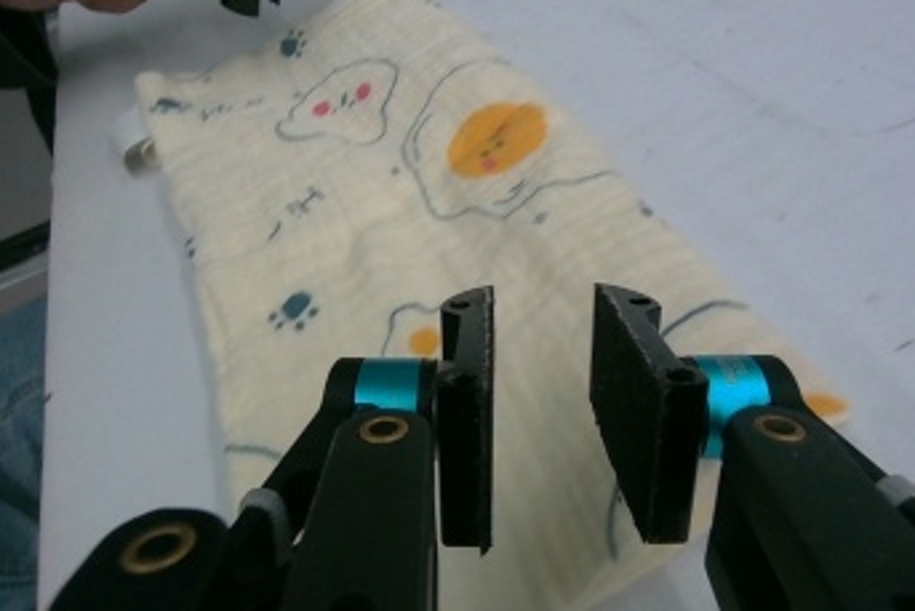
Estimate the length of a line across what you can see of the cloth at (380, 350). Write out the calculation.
Actual size ≈ 14.5 cm
Endpoints: (233, 491), (596, 144)
Apparent size = sqrt((596 - 233)^2 + (491 - 144)^2) = 502 px
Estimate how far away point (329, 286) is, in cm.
19.3
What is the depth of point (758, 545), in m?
0.061
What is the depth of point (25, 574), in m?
0.268
